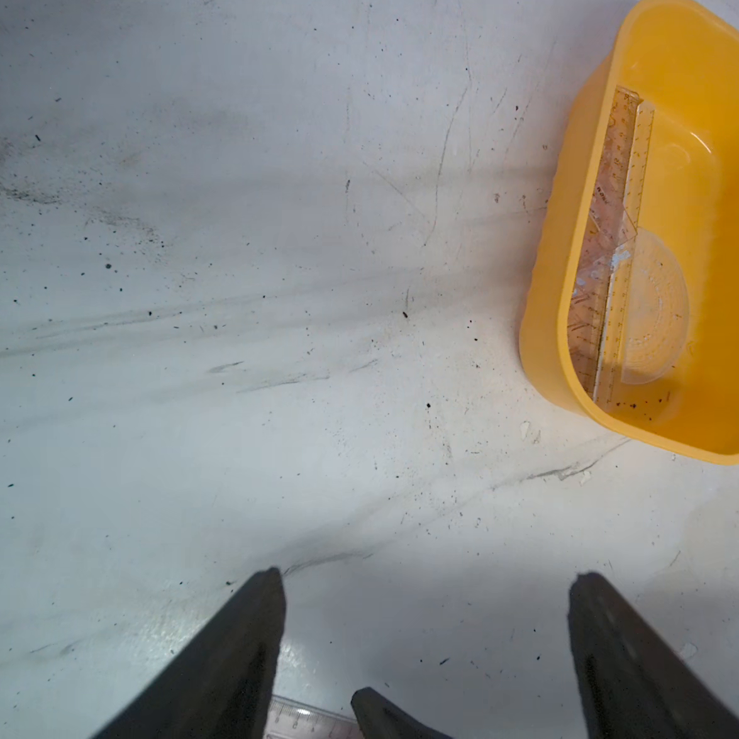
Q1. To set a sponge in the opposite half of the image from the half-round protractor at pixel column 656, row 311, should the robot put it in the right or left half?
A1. left

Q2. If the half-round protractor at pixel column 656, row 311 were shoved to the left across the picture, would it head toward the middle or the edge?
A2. the middle

